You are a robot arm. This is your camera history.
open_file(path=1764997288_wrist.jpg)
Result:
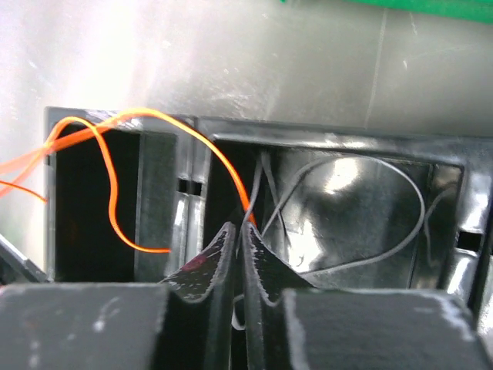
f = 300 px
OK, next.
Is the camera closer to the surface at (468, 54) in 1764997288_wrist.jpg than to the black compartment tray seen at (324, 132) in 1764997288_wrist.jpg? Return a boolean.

false

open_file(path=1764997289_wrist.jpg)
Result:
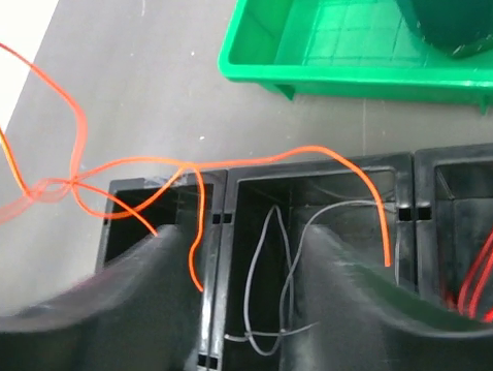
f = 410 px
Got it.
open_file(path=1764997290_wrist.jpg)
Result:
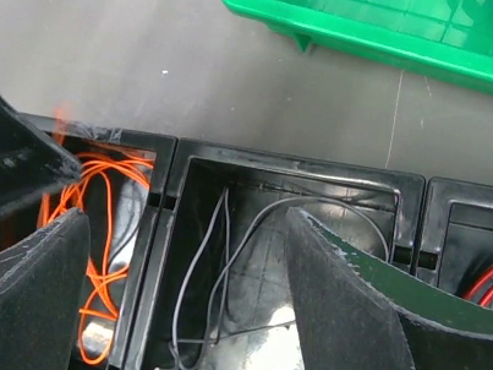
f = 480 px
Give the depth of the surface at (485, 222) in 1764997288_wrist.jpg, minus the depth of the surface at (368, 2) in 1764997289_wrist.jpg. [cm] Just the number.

-24.3

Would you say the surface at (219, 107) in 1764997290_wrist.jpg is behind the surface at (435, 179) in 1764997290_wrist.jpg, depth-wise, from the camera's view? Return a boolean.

true

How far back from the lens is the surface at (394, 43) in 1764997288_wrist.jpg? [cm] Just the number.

17.5

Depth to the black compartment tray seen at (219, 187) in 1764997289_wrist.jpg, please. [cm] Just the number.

27.9

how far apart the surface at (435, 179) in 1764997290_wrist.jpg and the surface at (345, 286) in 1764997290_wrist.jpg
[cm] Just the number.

13.4

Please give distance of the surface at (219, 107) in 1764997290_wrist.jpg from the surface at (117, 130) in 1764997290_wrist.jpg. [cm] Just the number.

9.1

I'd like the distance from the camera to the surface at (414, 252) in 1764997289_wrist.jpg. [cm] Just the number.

20.3

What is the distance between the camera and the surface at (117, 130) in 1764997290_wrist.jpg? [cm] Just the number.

26.2

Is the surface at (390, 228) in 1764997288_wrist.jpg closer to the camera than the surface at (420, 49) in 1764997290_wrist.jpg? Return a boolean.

true

